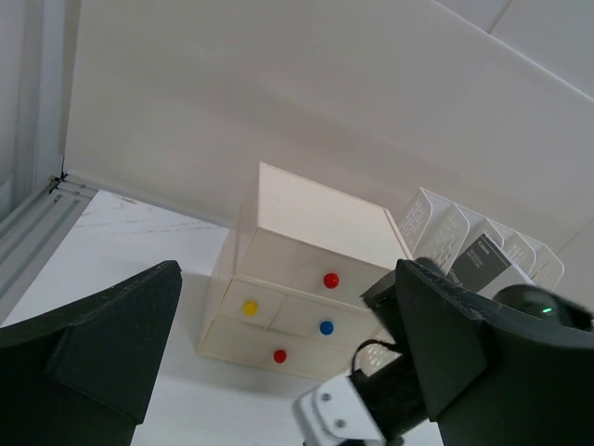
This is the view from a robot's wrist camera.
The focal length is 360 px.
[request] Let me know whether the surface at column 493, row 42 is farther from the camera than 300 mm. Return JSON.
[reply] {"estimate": true}
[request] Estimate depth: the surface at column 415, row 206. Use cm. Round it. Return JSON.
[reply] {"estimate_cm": 67}
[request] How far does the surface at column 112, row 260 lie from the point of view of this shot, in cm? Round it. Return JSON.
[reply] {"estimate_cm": 58}
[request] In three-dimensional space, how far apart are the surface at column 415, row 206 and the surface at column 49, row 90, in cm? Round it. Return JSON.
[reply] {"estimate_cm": 73}
